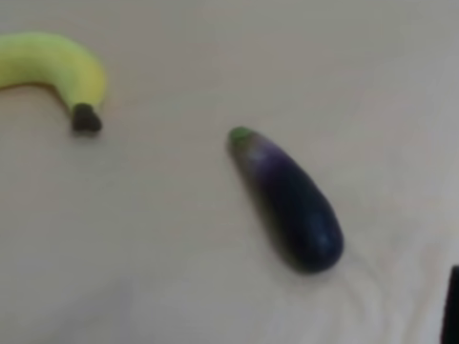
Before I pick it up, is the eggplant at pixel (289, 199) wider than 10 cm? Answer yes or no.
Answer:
no
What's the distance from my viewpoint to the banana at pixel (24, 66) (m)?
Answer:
0.58 m
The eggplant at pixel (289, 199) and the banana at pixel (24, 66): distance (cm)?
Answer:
31 cm
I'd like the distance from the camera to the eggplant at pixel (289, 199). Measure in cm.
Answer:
45 cm
